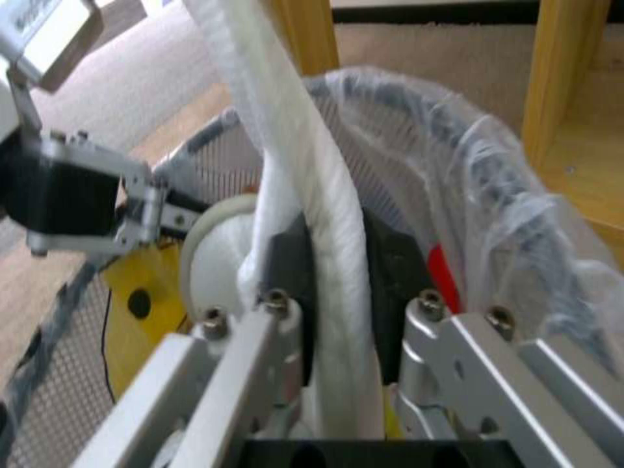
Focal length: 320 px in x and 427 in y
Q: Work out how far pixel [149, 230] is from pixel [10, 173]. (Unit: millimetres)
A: 64
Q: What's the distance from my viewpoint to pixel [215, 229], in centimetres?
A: 16.6
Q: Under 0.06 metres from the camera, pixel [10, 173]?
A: No
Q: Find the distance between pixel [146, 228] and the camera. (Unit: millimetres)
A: 182
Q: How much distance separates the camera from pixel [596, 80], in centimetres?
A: 51.2
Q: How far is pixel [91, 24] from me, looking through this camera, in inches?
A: 6.2
